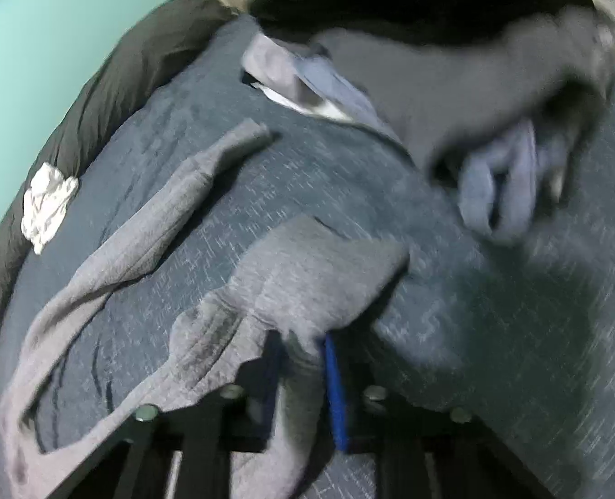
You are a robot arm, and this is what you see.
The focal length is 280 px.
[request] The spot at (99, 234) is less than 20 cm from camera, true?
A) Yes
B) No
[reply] B
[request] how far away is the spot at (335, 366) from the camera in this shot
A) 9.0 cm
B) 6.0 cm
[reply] A
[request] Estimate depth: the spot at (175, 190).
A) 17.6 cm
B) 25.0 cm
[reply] B
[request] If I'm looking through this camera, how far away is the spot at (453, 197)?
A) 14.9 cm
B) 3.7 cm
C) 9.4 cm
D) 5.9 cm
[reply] A
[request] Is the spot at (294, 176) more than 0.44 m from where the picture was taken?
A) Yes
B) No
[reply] B
